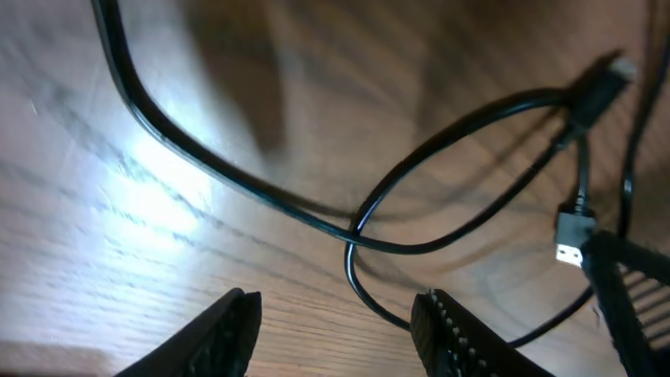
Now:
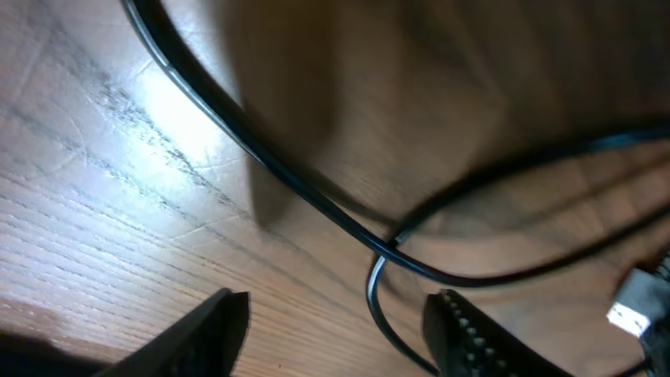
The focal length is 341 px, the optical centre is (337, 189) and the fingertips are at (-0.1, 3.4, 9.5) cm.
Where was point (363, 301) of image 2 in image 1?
[350, 287]
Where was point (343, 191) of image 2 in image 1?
[308, 199]
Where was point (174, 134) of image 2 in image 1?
[173, 183]
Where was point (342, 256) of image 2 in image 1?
[322, 251]
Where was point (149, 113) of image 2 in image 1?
[153, 172]
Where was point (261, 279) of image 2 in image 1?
[263, 285]
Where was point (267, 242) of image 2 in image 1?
[260, 252]
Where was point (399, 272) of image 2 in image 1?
[370, 255]
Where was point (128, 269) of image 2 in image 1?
[156, 299]
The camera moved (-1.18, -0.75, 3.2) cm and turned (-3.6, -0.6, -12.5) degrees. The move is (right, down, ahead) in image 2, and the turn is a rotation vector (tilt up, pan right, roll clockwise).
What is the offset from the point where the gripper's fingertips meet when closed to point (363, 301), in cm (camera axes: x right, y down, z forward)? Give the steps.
Same point in image 1: (350, 287)
Lens distortion: small
Without the rotation = (350, 287) rotated by (3.6, 0.6, 12.5) degrees = (334, 265)
Shift in y = 265 - 301 = -36 px
Pixels from centre = 265 - 189 = 76 px
Depth = (focal length * move down - pixels from centre * move ahead) / shift = (341 * (-0.75) - 76 * 3.2) / (-36) = (-255.75 - 243.2) / (-36) = -498.95 / (-36) = 13.9 cm
Right of the camera = (x - centre x) * depth / focal length = (363 - 337) * 13.9 / 341 = 1.1 cm
Down from the camera = (y - centre y) * depth / focal length = (301 - 189) * 13.9 / 341 = 4.6 cm
Offset = (right, down, depth) - fingertips = (1.1, 4.6, 13.9) - (-0.1, 3.4, 9.5) = (1.2, 1.2, 4.4) cm
Between the fingers? no
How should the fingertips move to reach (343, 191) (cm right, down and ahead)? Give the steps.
Same point in image 1: (308, 199)
Lens distortion: small
Without the rotation = (308, 199) rotated by (3.6, 0.6, 12.5) degrees = (312, 172)
Shift in x = 312 - 343 = -31 px
Pixels from centre = 312 - 337 = -25 px
Depth = (focal length * move right - pixels from centre * move ahead) / shift = (341 * (-1.18) - (-25) * 3.2) / (-31) = (-402.38 - (-80)) / (-31) = -322.38 / (-31) = 10.4 cm
Right of the camera = (x - centre x) * depth / focal length = (343 - 337) * 10.4 / 341 = 0.2 cm
Down from the camera = (y - centre y) * depth / focal length = (191 - 189) * 10.4 / 341 = 0.1 cm
Offset = (right, down, depth) - fingertips = (0.2, 0.1, 10.4) - (-0.1, 3.4, 9.5) = (0.3, -3.3, 0.9) cm
Between the fingers? no
